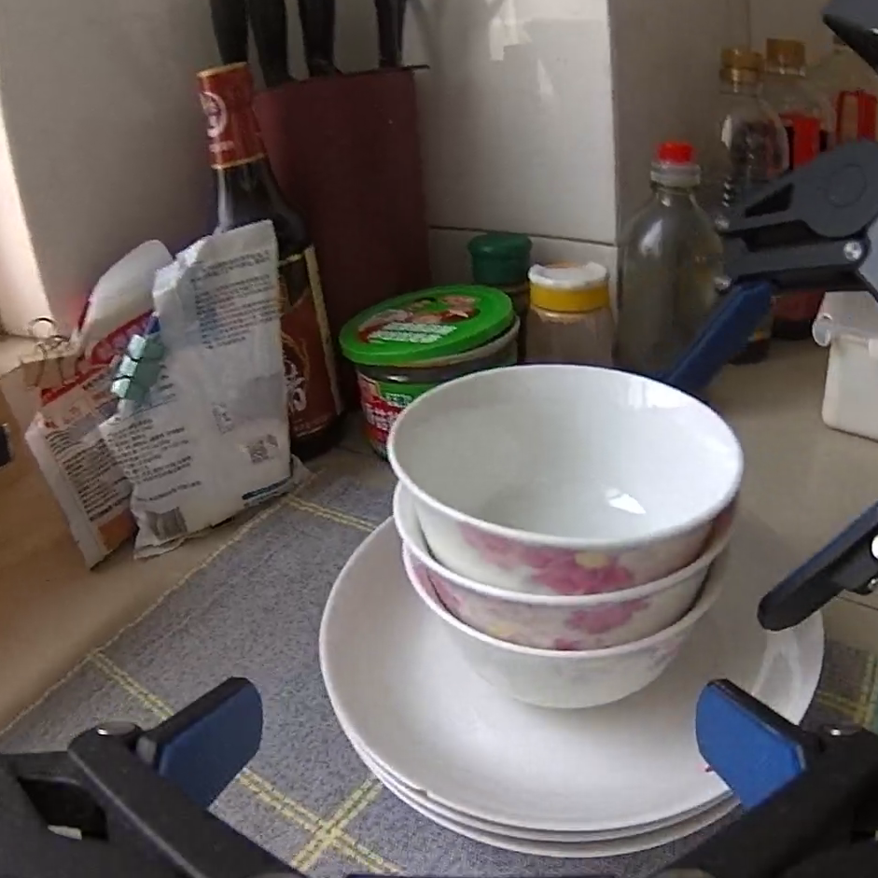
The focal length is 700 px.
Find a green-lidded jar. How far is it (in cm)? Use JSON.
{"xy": [417, 342], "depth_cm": 36.4}
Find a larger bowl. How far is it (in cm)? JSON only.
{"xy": [541, 478], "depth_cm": 24.7}
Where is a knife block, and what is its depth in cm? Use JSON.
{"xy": [339, 136], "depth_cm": 36.9}
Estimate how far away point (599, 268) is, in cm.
39.8
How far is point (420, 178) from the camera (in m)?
0.427
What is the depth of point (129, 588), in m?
0.337
